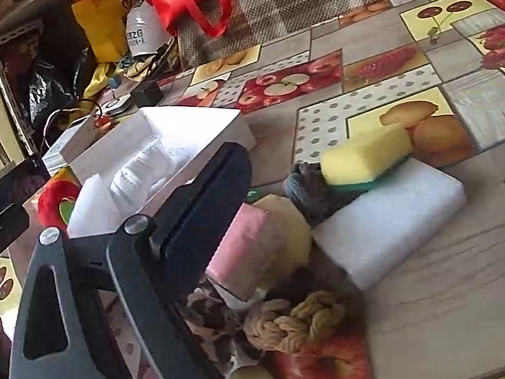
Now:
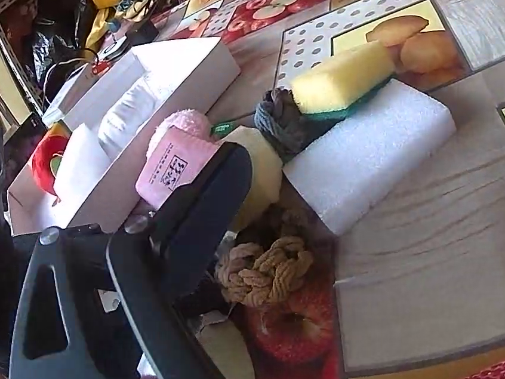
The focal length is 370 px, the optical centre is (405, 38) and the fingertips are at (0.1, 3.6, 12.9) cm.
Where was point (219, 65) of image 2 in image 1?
[238, 136]
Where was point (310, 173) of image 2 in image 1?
[338, 236]
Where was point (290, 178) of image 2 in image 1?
[318, 241]
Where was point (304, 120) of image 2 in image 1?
[330, 191]
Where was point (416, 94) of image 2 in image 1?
[432, 170]
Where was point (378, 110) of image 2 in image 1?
[399, 184]
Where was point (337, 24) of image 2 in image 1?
[350, 106]
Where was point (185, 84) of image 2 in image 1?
[205, 151]
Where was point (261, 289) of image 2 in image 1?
[298, 333]
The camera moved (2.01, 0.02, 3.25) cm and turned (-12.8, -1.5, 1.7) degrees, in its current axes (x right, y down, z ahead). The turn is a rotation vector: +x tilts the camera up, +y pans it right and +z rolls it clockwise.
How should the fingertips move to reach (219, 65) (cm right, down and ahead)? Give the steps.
Same point in image 1: (238, 136)
Lens distortion: noticeable, but triangulation still works here
Corrected for the turn = (238, 136) rotated by (12.8, 1.5, -1.7) degrees = (257, 55)
Shift in x = 257 - 219 = 38 px
Pixels from centre = 257 - 405 = -148 px
Depth = (focal length * move right - pixels from centre * move ahead) / shift = (370 * 2.01 - (-148) * 3.25) / 38 = (743.7 - (-481)) / 38 = 1224.7 / 38 = 32.2 cm
Right of the camera ≈ -17.8 cm
Down from the camera ≈ 2.5 cm
From the fingertips = (right, down, depth) - fingertips = (-17.8, 2.5, 32.2) - (0.1, 3.6, 12.9) = (-17.9, -1.1, 19.3) cm
Between the fingers? no
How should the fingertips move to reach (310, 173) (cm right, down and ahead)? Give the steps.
Same point in image 1: (338, 236)
Lens distortion: noticeable, but triangulation still works here
Corrected for the turn = (338, 236) rotated by (12.8, 1.5, -1.7) degrees = (358, 141)
Shift in x = 358 - 310 = 48 px
Pixels from centre = 358 - 405 = -47 px
Depth = (focal length * move right - pixels from centre * move ahead) / shift = (370 * 2.01 - (-47) * 3.25) / 48 = (743.7 - (-152.75)) / 48 = 896.45 / 48 = 18.7 cm
Right of the camera ≈ -5.1 cm
Down from the camera ≈ 7.3 cm
From the fingertips = (right, down, depth) - fingertips = (-5.1, 7.3, 18.7) - (0.1, 3.6, 12.9) = (-5.2, 3.7, 5.8) cm
Between the fingers? no
